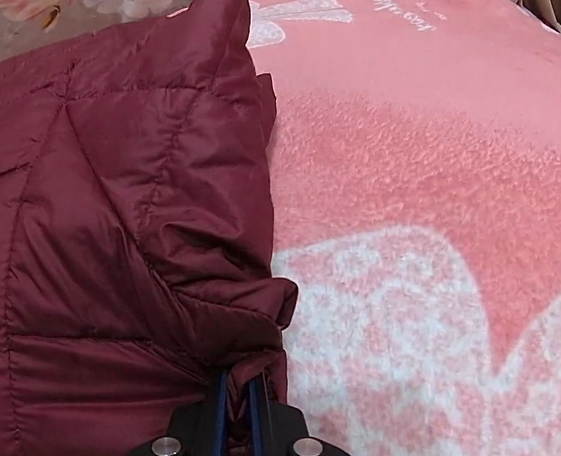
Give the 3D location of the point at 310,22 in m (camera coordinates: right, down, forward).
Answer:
(0.047, -0.279, 0.436)

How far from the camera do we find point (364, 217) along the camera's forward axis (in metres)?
0.18

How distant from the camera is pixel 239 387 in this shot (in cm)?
10.0

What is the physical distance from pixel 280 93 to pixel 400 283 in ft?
0.66

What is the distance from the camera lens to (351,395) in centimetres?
11.9

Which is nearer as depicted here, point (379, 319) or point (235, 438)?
point (235, 438)

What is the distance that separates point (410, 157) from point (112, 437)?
8.13 inches

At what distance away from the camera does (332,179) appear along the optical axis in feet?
0.67

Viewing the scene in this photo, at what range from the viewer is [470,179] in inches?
7.45

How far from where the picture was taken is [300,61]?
341 mm

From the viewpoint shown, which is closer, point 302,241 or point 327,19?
point 302,241

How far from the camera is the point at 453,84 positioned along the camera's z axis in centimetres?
28.2

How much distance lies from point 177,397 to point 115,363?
23mm

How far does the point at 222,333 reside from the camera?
10.2 cm

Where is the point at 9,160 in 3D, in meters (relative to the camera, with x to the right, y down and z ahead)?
(-0.101, -0.030, 0.110)

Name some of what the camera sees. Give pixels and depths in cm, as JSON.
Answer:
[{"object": "pink blanket", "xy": [474, 252], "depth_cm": 15.5}]

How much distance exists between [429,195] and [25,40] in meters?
0.70

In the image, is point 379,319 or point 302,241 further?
point 302,241
